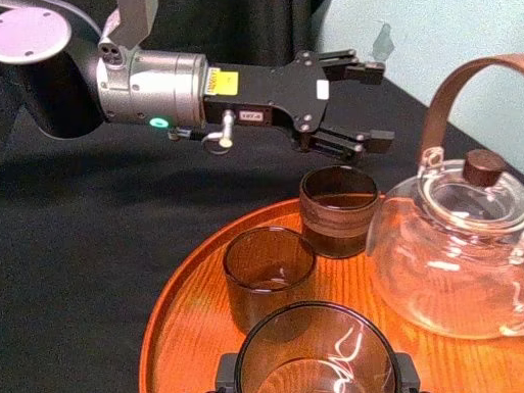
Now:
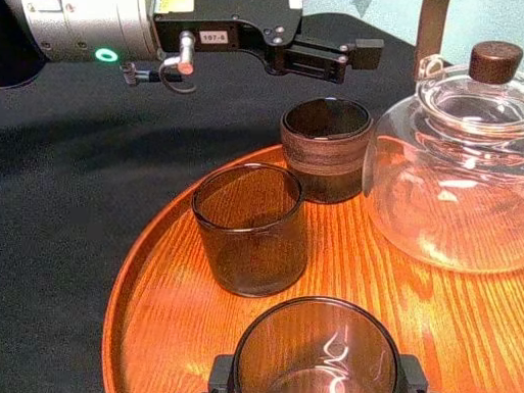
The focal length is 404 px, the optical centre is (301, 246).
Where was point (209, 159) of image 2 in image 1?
[233, 204]
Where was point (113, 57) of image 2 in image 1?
[164, 124]
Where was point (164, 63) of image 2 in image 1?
[208, 136]
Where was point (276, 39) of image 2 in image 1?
[304, 126]
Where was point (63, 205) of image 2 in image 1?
[103, 237]
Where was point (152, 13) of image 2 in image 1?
[202, 94]
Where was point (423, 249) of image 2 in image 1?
[413, 312]
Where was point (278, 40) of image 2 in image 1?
[305, 127]
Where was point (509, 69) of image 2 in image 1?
[494, 178]
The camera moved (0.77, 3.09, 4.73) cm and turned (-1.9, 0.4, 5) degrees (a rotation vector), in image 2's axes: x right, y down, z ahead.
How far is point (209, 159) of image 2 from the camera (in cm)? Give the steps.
In image 1: (233, 204)
Lens distortion: small
Without the rotation = (233, 204) rotated by (1.9, -0.4, -5) degrees = (226, 197)
Parallax in y = 197 − 159 = 38 px
Pixels from centre = 197 − 246 = -49 px
Depth = (focal length × move down − pixels from centre × move ahead) / parallax = (404 × 3.09 − (-49) × 4.73) / 38 = (1248.36 − (-231.77)) / 38 = 1480.13 / 38 = 39.0 cm
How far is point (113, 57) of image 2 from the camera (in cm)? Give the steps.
In image 1: (164, 124)
Lens distortion: small
Without the rotation = (164, 124) rotated by (1.9, -0.4, -5) degrees = (149, 122)
Parallax in y = 122 − 57 = 65 px
Pixels from centre = 122 − 246 = -124 px
Depth = (focal length × move down − pixels from centre × move ahead) / parallax = (404 × 3.09 − (-124) × 4.73) / 65 = (1248.36 − (-586.52)) / 65 = 1834.88 / 65 = 28.2 cm
